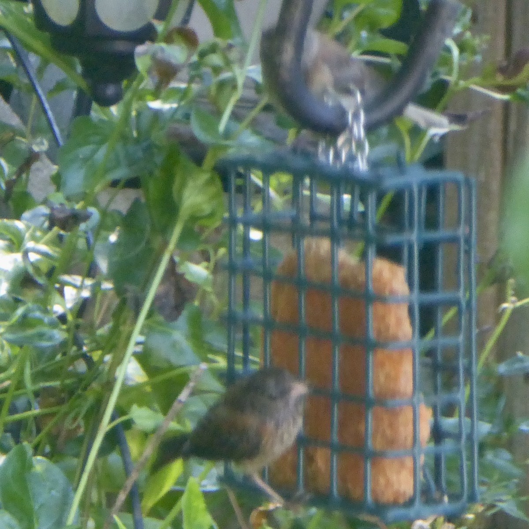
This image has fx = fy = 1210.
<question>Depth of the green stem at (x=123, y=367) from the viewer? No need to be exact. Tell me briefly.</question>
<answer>Looks like 57 cm.</answer>
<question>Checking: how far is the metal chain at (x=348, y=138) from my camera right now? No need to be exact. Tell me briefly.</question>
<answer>Somewhere near 53 cm.</answer>
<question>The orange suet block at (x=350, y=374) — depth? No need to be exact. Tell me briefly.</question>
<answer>Close to 56 cm.</answer>
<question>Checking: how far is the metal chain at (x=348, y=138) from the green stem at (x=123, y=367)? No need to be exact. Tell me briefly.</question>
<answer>Around 15 cm.</answer>
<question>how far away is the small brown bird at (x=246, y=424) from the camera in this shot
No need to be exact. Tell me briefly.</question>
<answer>About 59 cm from the camera.</answer>
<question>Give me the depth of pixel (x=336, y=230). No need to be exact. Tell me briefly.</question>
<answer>54 cm or so.</answer>
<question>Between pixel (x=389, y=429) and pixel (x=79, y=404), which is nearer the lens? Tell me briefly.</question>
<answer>Pixel (x=389, y=429) is in front.</answer>
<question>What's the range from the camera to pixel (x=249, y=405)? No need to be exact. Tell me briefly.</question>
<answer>Roughly 57 cm from the viewpoint.</answer>
